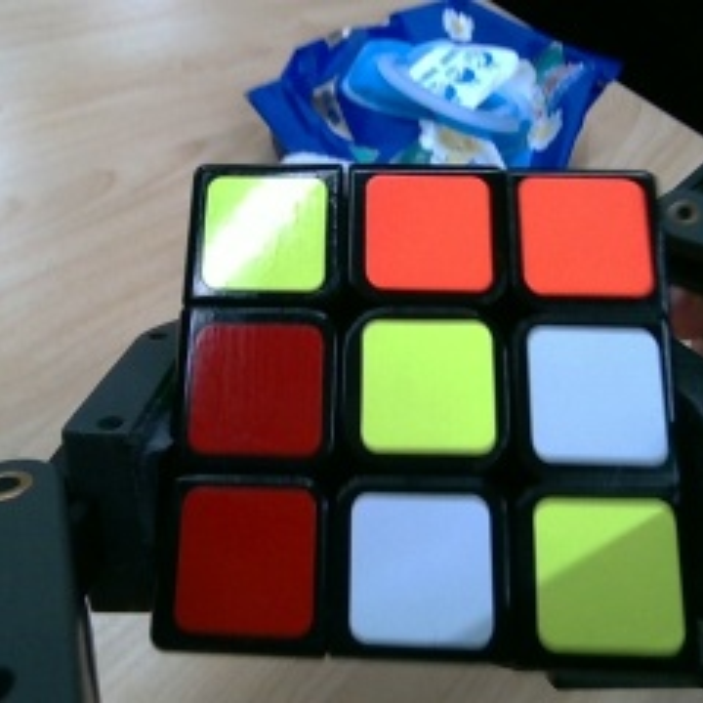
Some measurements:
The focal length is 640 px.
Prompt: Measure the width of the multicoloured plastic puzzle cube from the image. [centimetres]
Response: around 6.0 cm

